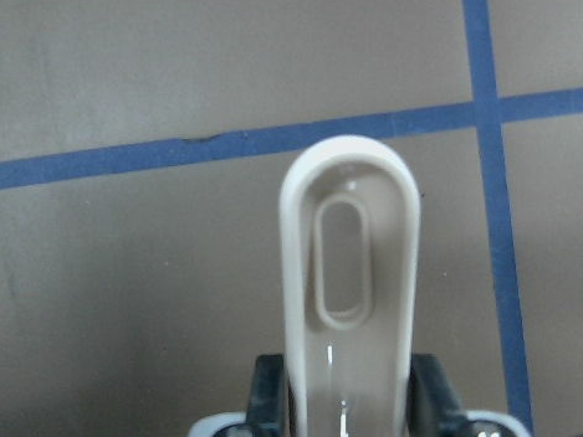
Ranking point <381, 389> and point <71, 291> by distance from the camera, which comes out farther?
Point <71, 291>.
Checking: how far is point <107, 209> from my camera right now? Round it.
22 centimeters.
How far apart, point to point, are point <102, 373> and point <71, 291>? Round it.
3 centimeters.
